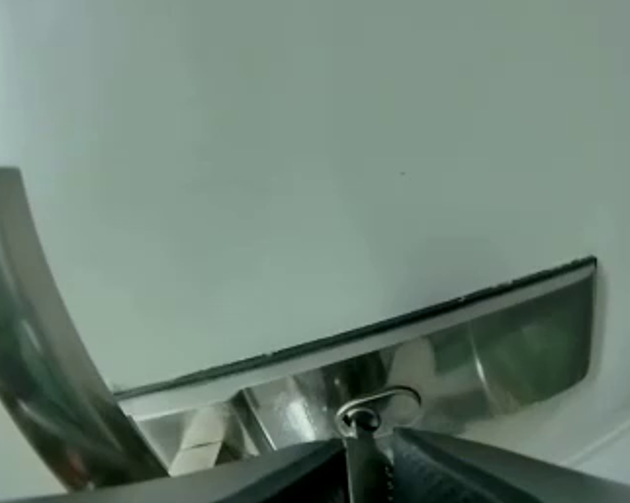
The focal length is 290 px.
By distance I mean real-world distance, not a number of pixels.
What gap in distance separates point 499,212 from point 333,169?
77 millimetres

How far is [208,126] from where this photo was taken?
11.5cm

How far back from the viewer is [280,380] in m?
0.135

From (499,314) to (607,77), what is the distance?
14.6cm

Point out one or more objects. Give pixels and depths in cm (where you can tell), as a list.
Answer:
- key (364, 488)
- lever handle (14, 327)
- metal lock plate (511, 347): 12.9 cm

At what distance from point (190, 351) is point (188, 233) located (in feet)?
0.176

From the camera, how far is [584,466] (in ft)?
0.697

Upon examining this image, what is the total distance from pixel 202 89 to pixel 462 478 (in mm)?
158

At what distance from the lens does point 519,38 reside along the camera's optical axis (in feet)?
0.341

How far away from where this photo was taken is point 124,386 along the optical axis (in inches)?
5.29

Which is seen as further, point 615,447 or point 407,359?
point 615,447

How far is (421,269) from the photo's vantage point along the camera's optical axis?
124mm

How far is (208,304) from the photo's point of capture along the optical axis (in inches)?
5.00

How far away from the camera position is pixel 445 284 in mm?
125

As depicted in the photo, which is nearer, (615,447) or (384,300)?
(384,300)

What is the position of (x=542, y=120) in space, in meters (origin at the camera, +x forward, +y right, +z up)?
(0.111, 0.103, 0.066)

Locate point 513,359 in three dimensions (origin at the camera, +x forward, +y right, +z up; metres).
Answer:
(0.130, 0.106, -0.056)

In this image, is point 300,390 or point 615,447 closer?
point 300,390
